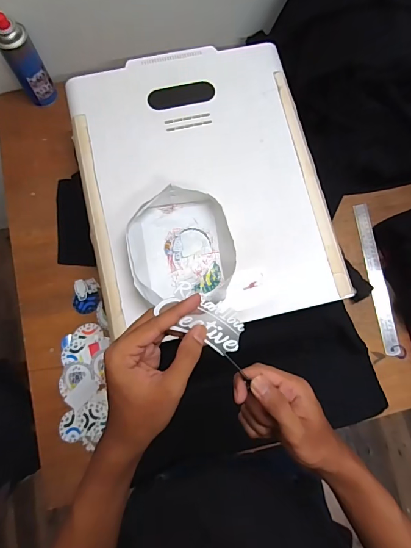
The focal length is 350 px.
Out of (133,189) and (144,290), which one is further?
(133,189)

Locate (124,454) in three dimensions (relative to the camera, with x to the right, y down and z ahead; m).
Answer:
(-0.072, 0.158, 0.312)

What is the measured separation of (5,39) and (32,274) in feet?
1.500

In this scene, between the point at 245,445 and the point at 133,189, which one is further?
the point at 245,445

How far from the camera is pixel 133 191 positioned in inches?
23.80

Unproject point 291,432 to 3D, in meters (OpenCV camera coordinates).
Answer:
(0.081, 0.149, 0.333)

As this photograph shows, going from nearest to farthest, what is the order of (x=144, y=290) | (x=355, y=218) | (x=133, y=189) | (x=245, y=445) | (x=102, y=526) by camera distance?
(x=102, y=526)
(x=144, y=290)
(x=133, y=189)
(x=245, y=445)
(x=355, y=218)

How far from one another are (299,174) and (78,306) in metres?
0.497

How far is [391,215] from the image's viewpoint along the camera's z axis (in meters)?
0.771

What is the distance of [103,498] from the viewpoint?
0.316 metres

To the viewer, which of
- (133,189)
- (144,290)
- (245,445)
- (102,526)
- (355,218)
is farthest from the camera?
(355,218)

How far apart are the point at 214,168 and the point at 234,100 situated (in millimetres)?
135

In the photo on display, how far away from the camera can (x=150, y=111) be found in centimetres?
63.8

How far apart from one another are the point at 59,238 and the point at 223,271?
0.393m

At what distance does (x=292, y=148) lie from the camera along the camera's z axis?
0.626 metres

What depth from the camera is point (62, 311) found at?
717 millimetres

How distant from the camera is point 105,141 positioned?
2.039 feet

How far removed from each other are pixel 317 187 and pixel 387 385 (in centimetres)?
42.2

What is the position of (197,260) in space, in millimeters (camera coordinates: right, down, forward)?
(-13, -21, 577)

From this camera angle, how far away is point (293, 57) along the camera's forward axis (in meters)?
0.698

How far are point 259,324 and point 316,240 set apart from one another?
204 mm

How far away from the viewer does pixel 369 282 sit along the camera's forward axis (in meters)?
0.748

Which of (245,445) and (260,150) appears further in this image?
(245,445)
